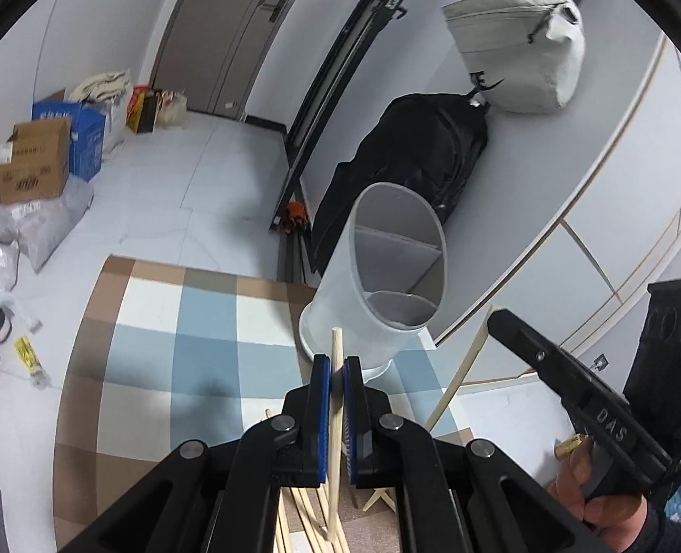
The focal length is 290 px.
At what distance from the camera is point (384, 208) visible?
0.900 feet

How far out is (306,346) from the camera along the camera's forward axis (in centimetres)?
29.2

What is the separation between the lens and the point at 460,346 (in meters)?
0.570

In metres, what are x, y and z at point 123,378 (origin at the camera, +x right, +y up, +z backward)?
(-0.183, -0.083, -0.186)

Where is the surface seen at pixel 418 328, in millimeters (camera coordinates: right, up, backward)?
(68, -45, -250)

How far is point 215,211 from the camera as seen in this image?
1.081 meters

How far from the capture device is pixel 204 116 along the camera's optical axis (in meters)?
1.813

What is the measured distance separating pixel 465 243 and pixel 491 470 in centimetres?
49.5

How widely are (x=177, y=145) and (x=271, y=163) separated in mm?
574

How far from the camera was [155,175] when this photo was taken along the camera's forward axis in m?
1.071

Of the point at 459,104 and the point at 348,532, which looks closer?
the point at 348,532

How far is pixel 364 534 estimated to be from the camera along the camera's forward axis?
0.179 metres

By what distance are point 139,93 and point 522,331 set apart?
1.867 metres

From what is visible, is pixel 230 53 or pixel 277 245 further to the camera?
pixel 230 53

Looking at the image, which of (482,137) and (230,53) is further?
(230,53)

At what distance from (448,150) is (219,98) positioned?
2.182 m

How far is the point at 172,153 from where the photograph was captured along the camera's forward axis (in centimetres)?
125.7

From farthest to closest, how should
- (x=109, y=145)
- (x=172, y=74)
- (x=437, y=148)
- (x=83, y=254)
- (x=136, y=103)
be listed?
(x=172, y=74) > (x=136, y=103) > (x=109, y=145) > (x=83, y=254) > (x=437, y=148)

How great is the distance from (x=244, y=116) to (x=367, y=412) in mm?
2462

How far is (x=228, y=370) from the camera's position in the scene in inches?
9.71

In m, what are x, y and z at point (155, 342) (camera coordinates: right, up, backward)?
(-0.170, -0.059, -0.226)

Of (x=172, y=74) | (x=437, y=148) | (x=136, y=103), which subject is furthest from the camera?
(x=172, y=74)

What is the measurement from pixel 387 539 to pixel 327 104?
3.320ft
